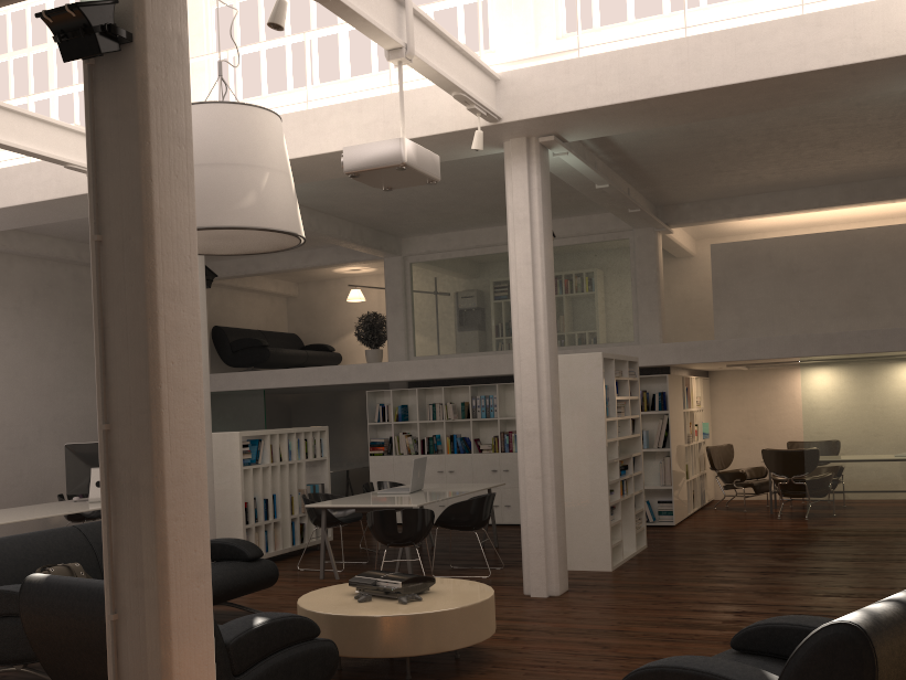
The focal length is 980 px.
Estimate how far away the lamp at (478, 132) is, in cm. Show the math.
Endpoints: (479, 116), (479, 151)
Actual span ≈ 34.5 cm
Span in the image = 151 - 116 = 35 px
Distance from the camera = focal length * actual span / span in the image = 980 * 34.5 / 35 = 966.0 cm
